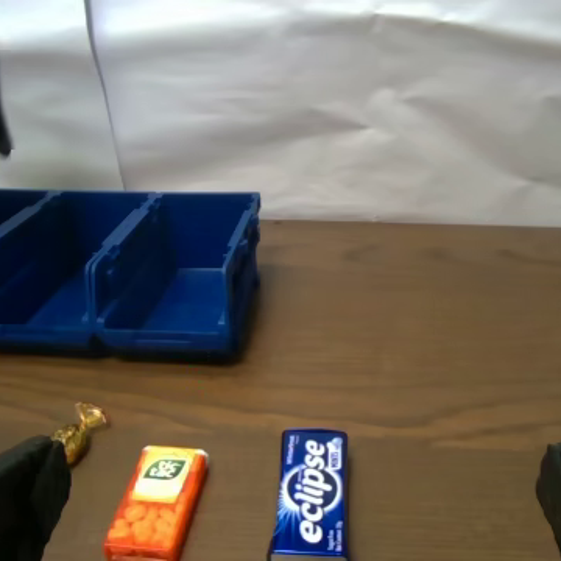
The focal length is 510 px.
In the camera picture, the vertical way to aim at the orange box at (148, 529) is down.
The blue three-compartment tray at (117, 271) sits 322 mm from the gripper's fingertips.
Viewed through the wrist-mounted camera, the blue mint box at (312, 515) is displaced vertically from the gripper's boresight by 145 mm down.
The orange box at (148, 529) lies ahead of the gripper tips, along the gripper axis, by 91 mm.
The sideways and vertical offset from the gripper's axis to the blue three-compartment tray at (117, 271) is 149 mm left and 100 mm down.
